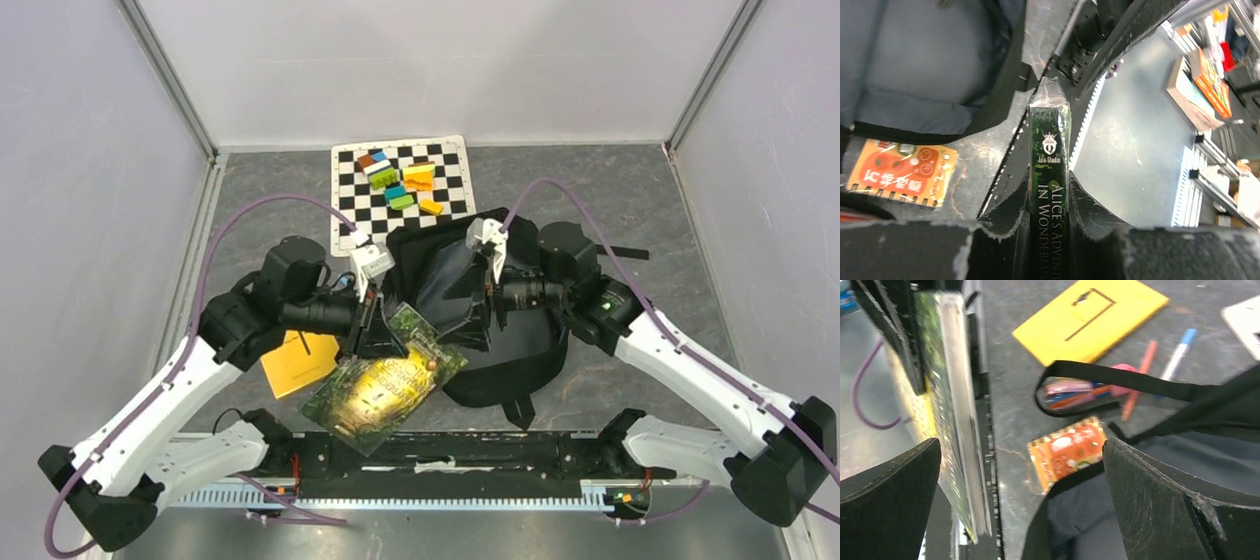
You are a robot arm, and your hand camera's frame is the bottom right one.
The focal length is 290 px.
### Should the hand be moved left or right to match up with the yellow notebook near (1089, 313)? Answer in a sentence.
From the hand's current position, the yellow notebook near (1089, 313) is to the right.

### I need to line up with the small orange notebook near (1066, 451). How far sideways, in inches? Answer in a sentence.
The arm's lateral step to align the jaws with the small orange notebook near (1066, 451) is 2.4 inches right.

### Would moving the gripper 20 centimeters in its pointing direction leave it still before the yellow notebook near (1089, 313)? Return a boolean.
True

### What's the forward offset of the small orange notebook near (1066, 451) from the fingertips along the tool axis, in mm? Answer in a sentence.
To be level with the small orange notebook near (1066, 451), the gripper must still advance 124 millimeters.

